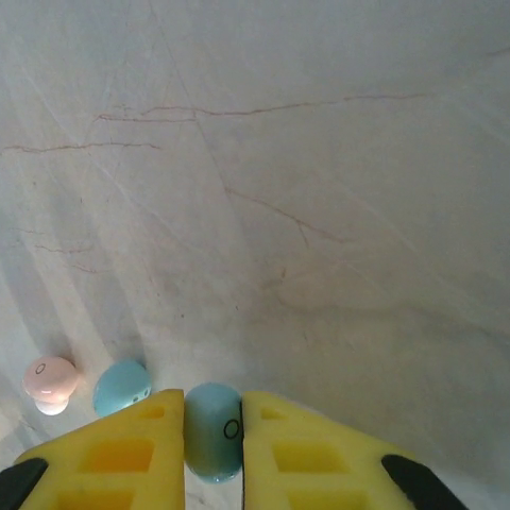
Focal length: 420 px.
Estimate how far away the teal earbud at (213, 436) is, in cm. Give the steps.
Actual size ≈ 2.0 cm
Endpoints: (213, 383), (213, 482)
Size in pixels = 482 − 383 = 99 px
Depth = focal length × actual size / size in pixels = 420 × 2.0 / 99 = 8.5 cm
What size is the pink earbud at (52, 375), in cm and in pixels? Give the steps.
Actual size ≈ 2.1 cm
Endpoints: (36, 407), (62, 358)
Size in pixels = √((62 − 36)² + (407 − 358)²) = 55 px
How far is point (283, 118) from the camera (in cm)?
7.8
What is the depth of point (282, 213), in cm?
8.5
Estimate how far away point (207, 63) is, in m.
0.083
